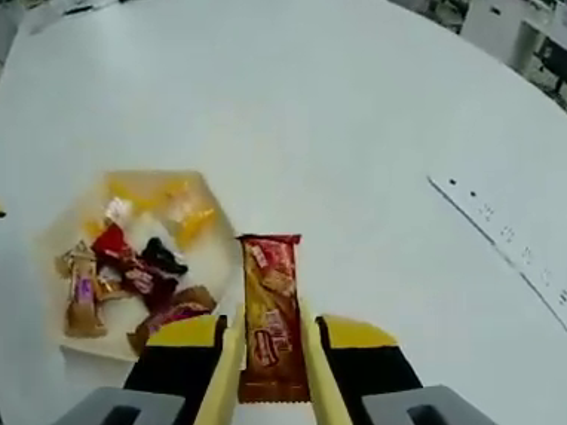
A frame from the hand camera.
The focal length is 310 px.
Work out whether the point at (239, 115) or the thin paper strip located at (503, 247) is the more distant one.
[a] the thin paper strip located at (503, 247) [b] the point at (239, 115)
[b]
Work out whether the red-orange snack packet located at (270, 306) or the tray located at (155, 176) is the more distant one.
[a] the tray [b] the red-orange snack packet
[a]
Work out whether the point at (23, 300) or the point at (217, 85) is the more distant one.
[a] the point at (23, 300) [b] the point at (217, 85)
[b]
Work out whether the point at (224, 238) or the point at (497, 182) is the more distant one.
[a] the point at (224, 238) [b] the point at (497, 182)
[b]
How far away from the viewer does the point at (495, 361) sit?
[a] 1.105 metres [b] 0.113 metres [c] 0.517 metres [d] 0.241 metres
[d]
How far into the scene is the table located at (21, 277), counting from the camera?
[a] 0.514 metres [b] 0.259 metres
[b]
